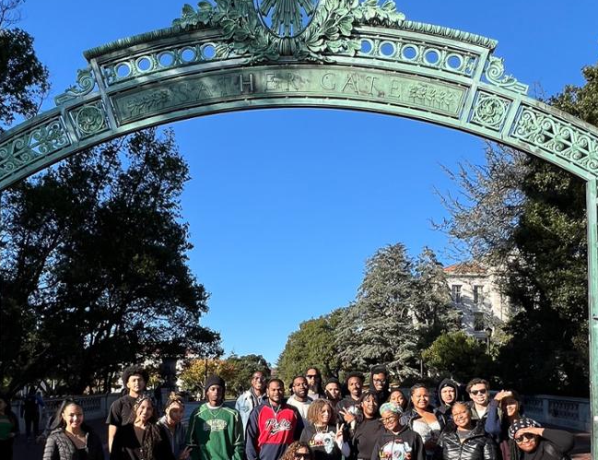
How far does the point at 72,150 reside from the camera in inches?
321

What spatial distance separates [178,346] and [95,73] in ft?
62.9

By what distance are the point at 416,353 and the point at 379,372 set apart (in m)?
33.9

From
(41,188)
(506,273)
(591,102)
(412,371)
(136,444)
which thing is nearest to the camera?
(136,444)

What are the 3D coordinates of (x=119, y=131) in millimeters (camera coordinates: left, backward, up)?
(2247, -8218, 1226)

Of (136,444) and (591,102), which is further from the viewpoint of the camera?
(591,102)

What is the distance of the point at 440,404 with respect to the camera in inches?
320

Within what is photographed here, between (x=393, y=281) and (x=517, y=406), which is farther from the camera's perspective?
(x=393, y=281)

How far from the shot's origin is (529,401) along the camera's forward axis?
22614 mm

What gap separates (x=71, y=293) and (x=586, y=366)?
16.5 metres

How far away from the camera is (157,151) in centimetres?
2369

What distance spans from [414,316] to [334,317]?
18101mm

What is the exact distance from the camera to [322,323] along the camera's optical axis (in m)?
65.1

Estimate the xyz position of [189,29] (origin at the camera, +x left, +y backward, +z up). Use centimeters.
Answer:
(135, -816, 245)

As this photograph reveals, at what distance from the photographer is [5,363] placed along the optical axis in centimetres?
2049

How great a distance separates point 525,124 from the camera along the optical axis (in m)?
7.94

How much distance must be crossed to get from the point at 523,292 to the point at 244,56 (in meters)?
15.4

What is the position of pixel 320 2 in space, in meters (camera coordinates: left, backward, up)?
(-0.26, -8.16, 2.79)

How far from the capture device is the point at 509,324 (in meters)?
23.0

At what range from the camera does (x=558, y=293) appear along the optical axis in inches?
646

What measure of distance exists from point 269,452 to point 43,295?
17403 mm

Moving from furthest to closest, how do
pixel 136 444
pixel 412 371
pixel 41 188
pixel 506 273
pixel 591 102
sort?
1. pixel 412 371
2. pixel 506 273
3. pixel 41 188
4. pixel 591 102
5. pixel 136 444
